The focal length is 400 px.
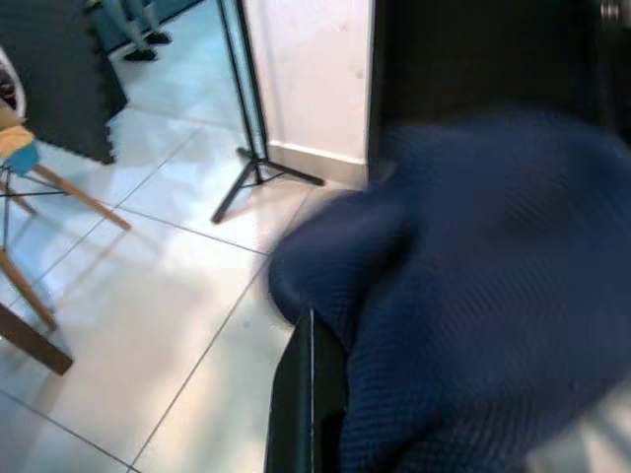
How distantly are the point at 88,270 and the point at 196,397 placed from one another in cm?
49.6

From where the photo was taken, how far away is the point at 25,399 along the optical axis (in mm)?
868

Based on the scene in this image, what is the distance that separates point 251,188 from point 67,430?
76.8 centimetres

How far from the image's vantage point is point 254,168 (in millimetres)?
1235

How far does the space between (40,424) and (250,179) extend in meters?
0.814

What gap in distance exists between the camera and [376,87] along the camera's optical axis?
1005 millimetres

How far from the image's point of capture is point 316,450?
6.4 cm

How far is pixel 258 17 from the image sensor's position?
1.000 m

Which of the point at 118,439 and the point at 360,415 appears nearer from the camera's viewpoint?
the point at 360,415

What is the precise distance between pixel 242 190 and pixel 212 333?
48.7 cm

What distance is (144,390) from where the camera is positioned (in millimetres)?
865

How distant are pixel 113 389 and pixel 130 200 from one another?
598 mm

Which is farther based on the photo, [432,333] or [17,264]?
[17,264]

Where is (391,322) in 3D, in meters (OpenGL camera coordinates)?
(0.013, -0.016, -0.069)

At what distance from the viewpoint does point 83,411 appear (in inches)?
33.32

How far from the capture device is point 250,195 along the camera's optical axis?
1.240 metres

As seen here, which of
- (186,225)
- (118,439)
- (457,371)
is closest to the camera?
(457,371)

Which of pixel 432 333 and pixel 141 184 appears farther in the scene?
pixel 141 184

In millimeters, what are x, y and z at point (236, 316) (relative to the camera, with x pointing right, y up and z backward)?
(-190, -203, -968)

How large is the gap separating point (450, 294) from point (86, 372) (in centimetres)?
103.4

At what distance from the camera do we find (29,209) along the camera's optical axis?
1.222 m

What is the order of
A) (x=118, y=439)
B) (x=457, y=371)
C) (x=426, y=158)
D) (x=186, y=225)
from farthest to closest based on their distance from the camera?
(x=186, y=225) → (x=118, y=439) → (x=426, y=158) → (x=457, y=371)

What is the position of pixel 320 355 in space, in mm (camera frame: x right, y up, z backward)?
(1, -23, -76)
